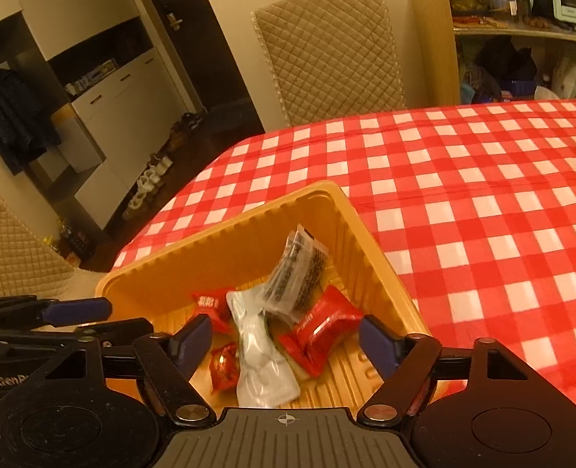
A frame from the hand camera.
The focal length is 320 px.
[INFO] the yellow plastic tray at (210, 256) z distance from camera (meters): 0.310
[INFO] range to the white packet at (261, 358) (meters): 0.236
[INFO] 3D distance between the yellow plastic tray at (210, 256) and the red packet at (321, 332) (meters): 0.139
[INFO] viewer distance to the red packet at (321, 332) (meters): 0.230
[INFO] sensor-to-pixel (255, 65) distance (meters): 1.177
[INFO] pixel (168, 180) z-depth (meters): 2.280
